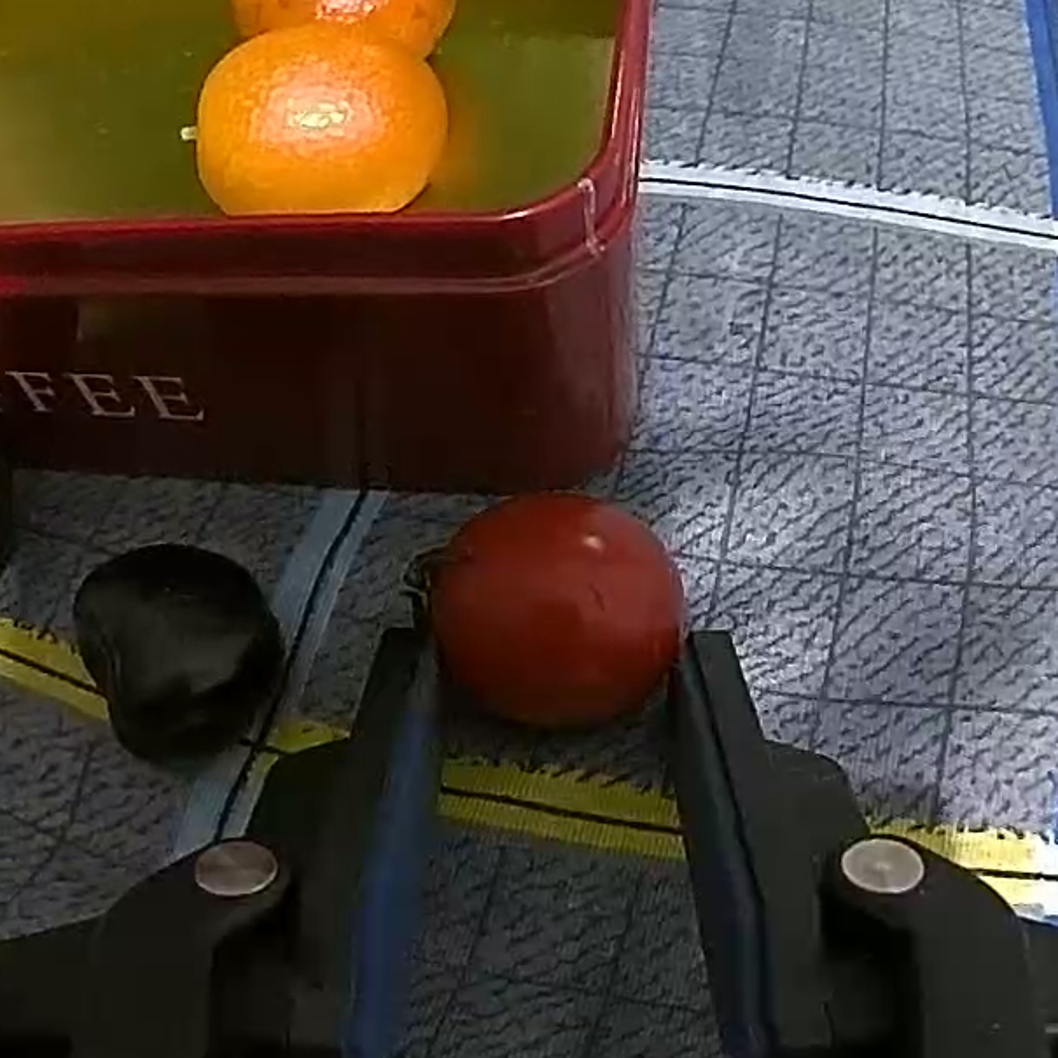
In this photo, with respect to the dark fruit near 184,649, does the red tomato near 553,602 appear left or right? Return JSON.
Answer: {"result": "right"}
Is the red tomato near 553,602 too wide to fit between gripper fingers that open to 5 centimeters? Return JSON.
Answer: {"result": false}
